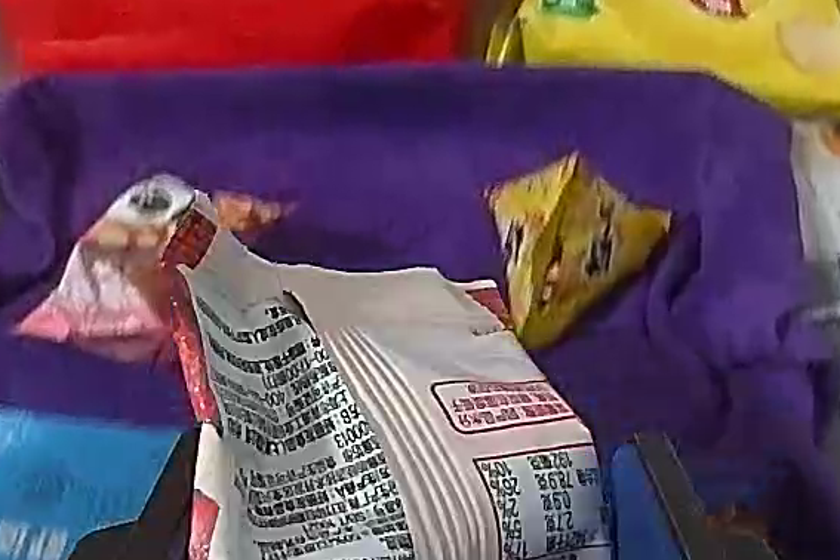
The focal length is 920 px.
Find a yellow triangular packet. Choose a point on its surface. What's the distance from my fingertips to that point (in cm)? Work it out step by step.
Where the fingertips would meet: pixel (436, 472), depth ≈ 12.9 cm
Yellow triangular packet: pixel (580, 242), depth ≈ 29.6 cm
Forward = object depth − fingertip depth = 29.6 − 12.9 = 16.7 cm
Right of the fingertips ≈ 4.8 cm
Down from the fingertips ≈ -2.9 cm
Distance = √(forward² + right² + down²) = √(16.7² + 4.8² + (-2.9)²) = 17.6 cm
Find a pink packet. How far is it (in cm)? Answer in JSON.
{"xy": [98, 279], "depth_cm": 29.3}
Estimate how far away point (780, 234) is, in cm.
30.6
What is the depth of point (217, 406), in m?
0.104
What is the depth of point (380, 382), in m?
0.113
